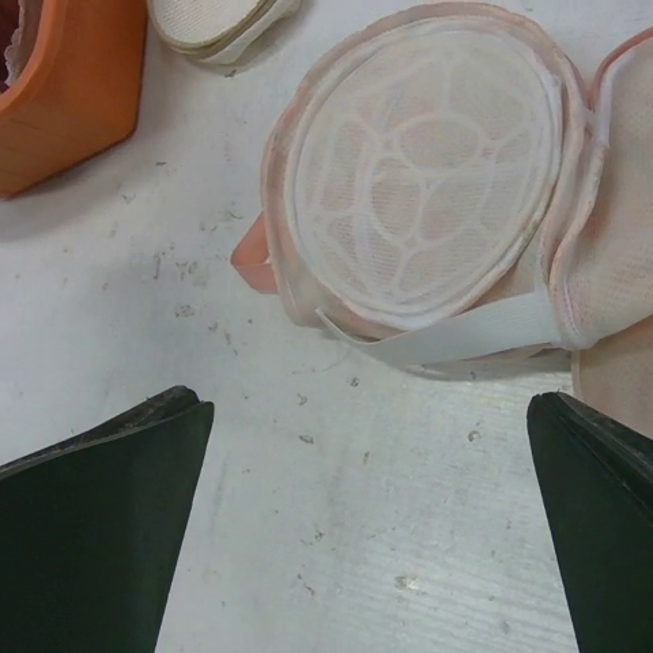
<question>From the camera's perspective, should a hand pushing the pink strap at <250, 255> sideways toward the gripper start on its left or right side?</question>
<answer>Left.</answer>
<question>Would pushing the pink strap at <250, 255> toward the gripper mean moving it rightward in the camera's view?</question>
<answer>Yes.</answer>
